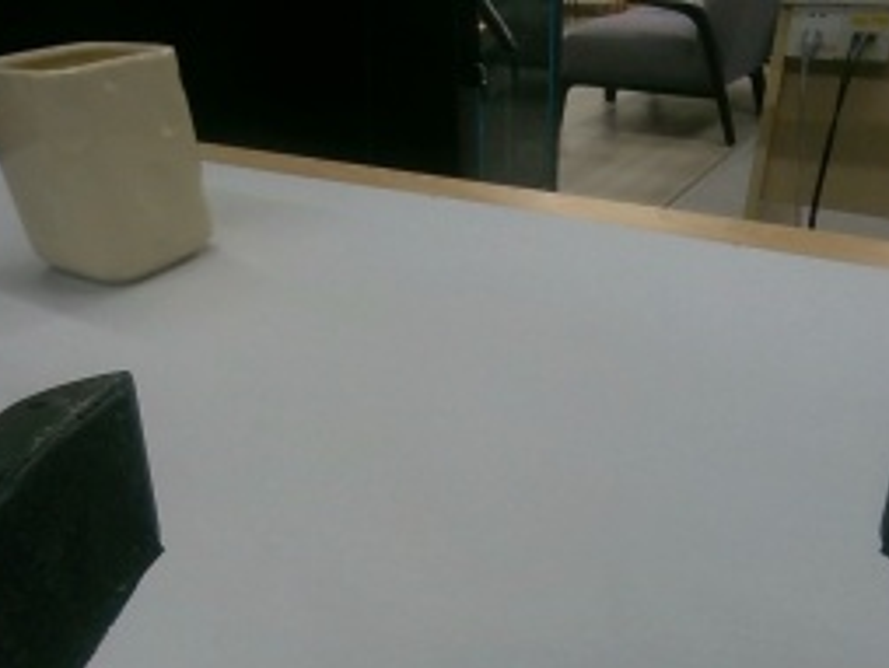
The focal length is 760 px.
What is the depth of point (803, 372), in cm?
30.9
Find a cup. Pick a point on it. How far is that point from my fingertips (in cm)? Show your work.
Where the fingertips would meet: pixel (524, 463), depth ≈ 11.2 cm
Cup: pixel (85, 117), depth ≈ 35.9 cm
Forward = object depth − fingertip depth = 35.9 − 11.2 = 24.7 cm
Right of the fingertips ≈ -18.8 cm
Down from the fingertips ≈ -15.0 cm
Straight-line distance = √(forward² + right² + down²) = √(24.7² + (-18.8)² + (-15.0)²) = 34.5 cm
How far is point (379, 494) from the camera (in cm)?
25.7
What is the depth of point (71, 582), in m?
0.075
